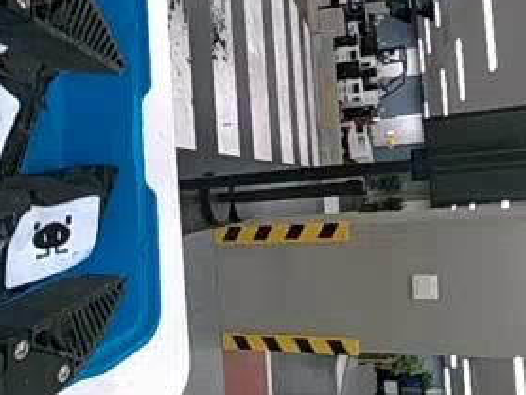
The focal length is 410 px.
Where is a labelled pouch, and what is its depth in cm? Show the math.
Location: (21, 225)
Edge pixels: (7, 177), (47, 276)
Size in the image = √((47 - 7)² + (276 - 177)²) = 107 px
Actual size ≈ 6.6 cm
Depth = focal length × actual size / size in the image = 410 × 6.6 / 107 = 25.3 cm
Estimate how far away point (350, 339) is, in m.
2.231
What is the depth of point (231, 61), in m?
2.984
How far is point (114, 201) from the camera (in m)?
0.330
